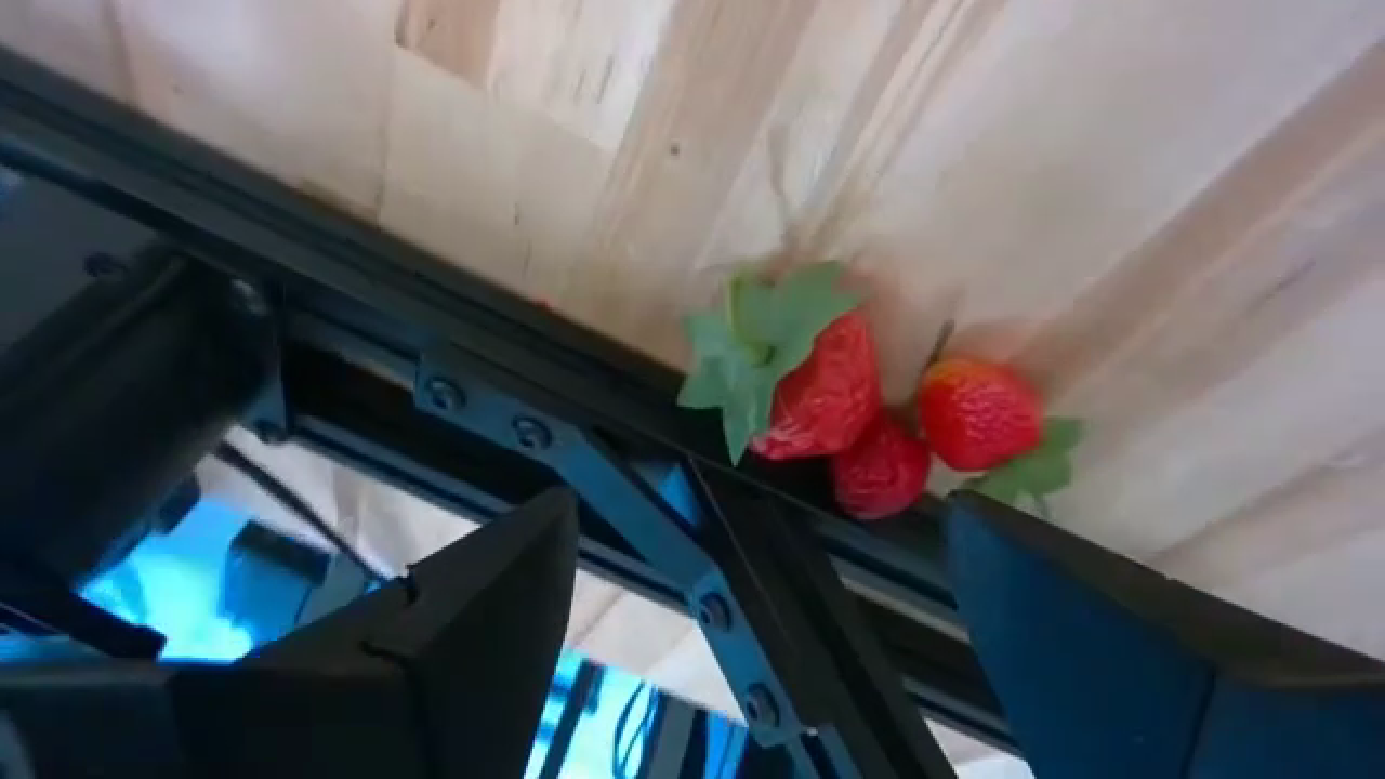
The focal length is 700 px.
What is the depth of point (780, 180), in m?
0.126
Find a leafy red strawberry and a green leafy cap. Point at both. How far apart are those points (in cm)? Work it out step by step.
Leafy red strawberry: pixel (786, 375), depth ≈ 13.1 cm
Green leafy cap: pixel (752, 336), depth ≈ 13.5 cm
Offset in the image plane ≈ 1.0 cm
Depth offset = 13.5 - 13.1 = 0.4 cm
Straight-line distance = sqrt(offset in the image plane^2 + depth offset^2) = sqrt(1.0^2 + 0.4^2) = 1.1 cm
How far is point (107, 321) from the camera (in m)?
0.127
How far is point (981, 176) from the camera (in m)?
0.117
